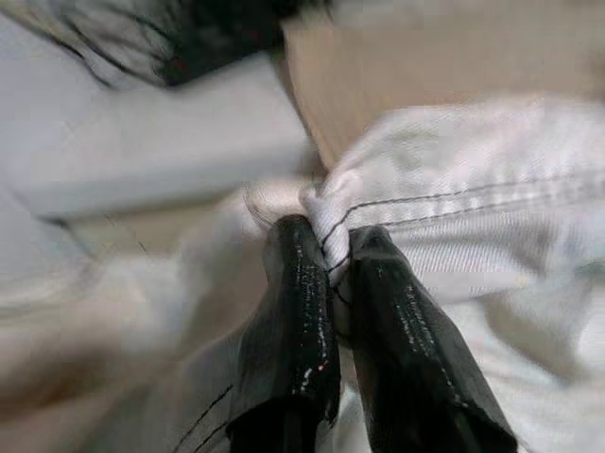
Operator: Looking at this photo, is the surface at (252, 104) or the surface at (365, 221) farther from where the picture was taken?
Robot: Between the surface at (365, 221) and the surface at (252, 104), the one that lies farther from the camera is the surface at (252, 104).
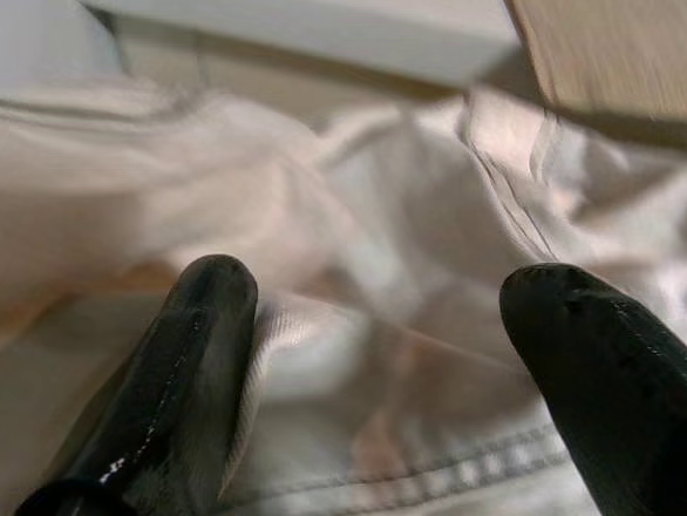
Operator: Looking at this photo, is the surface at (197, 262) or the surface at (201, 335) farther from where the picture was taken?
Robot: Between the surface at (201, 335) and the surface at (197, 262), the one that lies farther from the camera is the surface at (197, 262).
